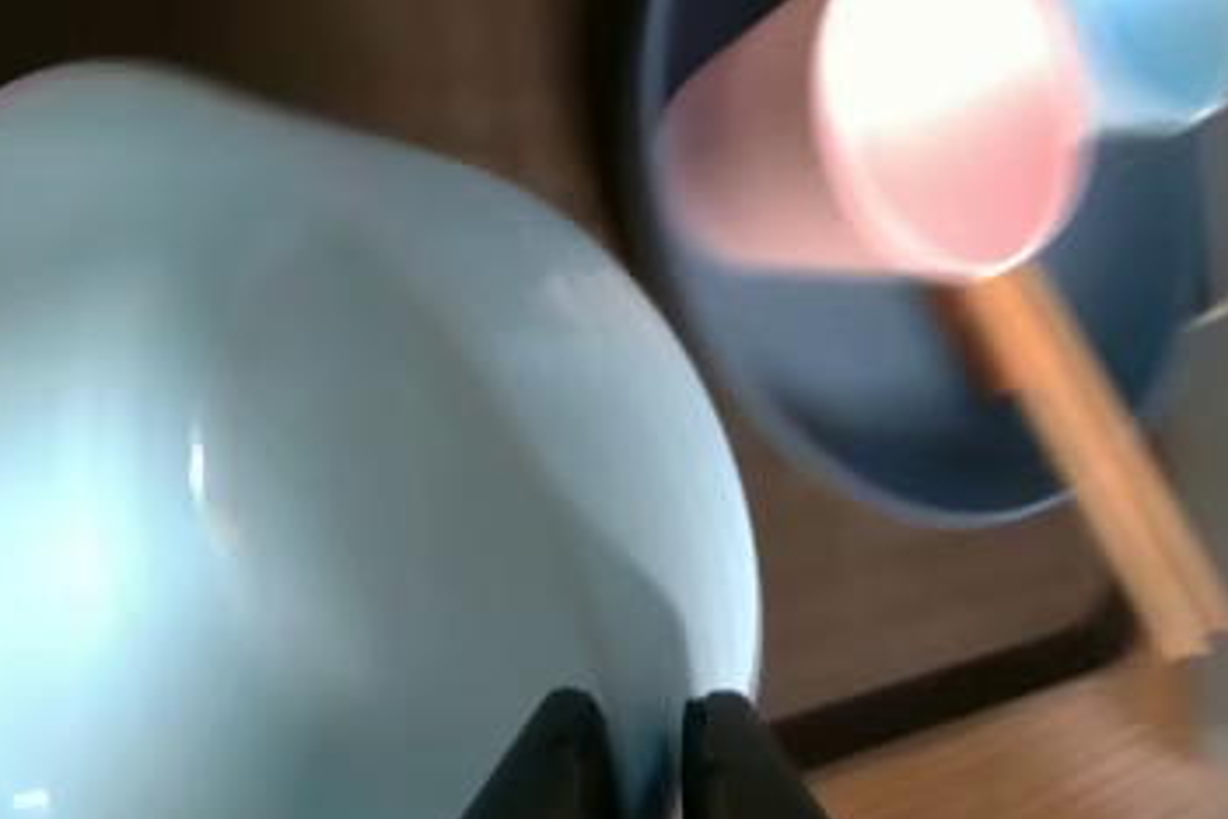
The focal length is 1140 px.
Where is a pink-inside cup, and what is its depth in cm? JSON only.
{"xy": [876, 134], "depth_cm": 23.7}
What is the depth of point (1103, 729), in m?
0.390
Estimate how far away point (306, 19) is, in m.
0.262
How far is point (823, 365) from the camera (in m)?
0.330
